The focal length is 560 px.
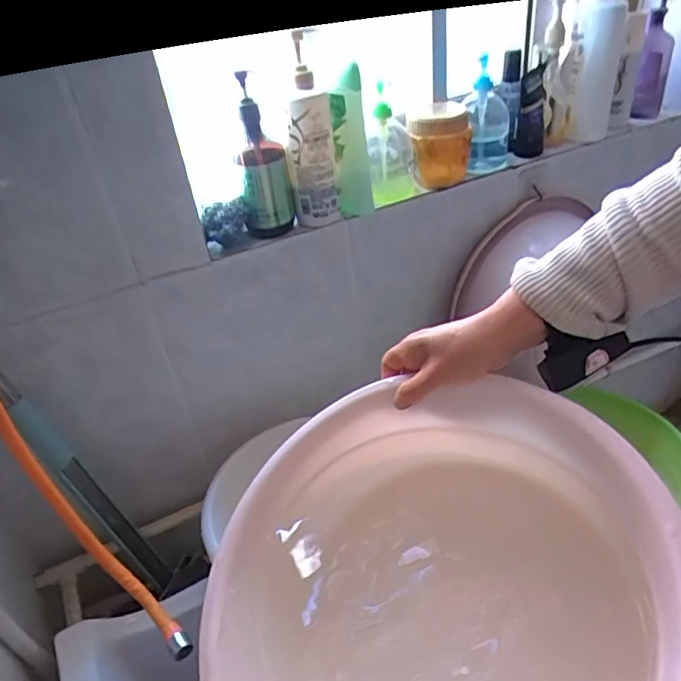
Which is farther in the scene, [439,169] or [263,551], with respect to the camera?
[439,169]

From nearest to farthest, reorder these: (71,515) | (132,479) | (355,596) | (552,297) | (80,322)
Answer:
1. (552,297)
2. (355,596)
3. (71,515)
4. (80,322)
5. (132,479)

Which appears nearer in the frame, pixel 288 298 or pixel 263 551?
pixel 263 551

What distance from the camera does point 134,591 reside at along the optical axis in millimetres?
638

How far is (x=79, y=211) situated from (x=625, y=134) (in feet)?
2.959

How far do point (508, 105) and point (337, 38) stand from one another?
345 mm

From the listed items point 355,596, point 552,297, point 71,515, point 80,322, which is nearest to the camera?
point 552,297

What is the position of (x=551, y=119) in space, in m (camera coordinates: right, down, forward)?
(0.354, -0.372, 0.940)

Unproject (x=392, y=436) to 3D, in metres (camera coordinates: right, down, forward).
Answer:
(0.051, 0.093, 0.543)

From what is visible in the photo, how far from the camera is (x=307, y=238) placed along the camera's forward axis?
81.4 centimetres

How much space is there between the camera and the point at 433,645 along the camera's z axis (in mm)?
477

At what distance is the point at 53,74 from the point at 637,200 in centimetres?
54.2

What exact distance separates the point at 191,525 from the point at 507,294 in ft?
2.293

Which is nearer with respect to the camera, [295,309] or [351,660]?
[351,660]

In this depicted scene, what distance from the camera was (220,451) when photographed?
92.4 cm

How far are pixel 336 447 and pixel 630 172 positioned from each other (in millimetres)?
815

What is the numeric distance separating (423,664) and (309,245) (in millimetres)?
553

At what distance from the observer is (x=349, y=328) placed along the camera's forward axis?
0.925 meters

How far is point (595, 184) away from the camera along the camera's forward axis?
988 mm

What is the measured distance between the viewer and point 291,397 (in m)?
0.940

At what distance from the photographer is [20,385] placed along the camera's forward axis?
70.5 cm

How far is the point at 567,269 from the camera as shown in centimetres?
44.4

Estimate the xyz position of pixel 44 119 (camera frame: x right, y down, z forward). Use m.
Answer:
(-0.325, -0.243, 0.613)
